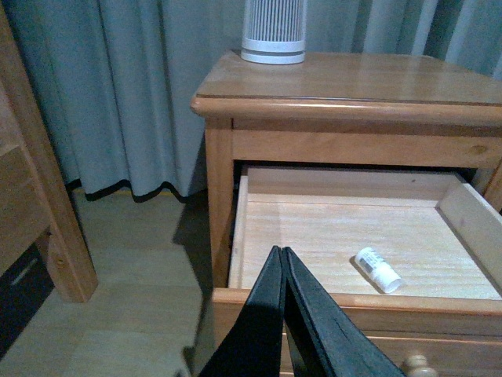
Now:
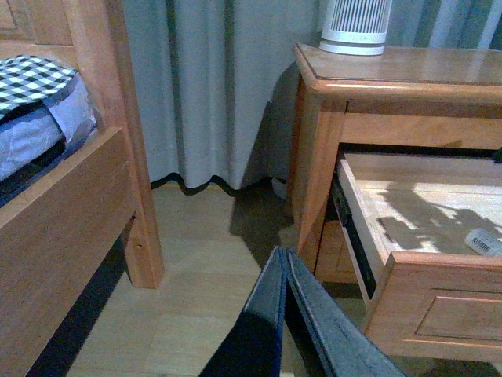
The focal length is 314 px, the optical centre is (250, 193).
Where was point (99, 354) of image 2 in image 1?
out of view
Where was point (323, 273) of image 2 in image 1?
hidden
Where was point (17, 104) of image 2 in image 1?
out of view
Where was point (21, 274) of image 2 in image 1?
out of view
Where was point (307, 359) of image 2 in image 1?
on the gripper
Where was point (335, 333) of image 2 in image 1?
on the gripper
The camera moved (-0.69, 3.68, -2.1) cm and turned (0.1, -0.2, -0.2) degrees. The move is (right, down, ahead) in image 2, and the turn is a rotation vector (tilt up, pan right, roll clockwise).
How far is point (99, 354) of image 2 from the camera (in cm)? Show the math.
Same point in image 1: out of view, so can't triangulate
Depth by eye ≈ 56.0 cm
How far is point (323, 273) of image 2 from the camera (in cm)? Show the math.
Same point in image 1: hidden, so can't triangulate
Depth by eye ≈ 57.8 cm
